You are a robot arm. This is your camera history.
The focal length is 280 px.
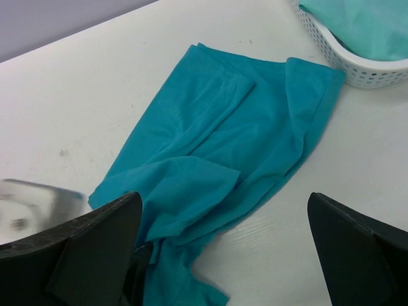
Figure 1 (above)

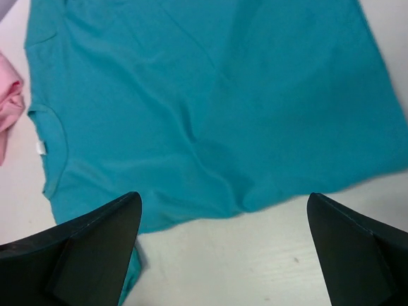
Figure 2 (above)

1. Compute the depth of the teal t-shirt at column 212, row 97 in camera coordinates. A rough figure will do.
32 centimeters
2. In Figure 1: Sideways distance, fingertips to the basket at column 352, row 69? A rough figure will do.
17 centimeters right
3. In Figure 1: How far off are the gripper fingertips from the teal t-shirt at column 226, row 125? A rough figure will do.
28 centimeters
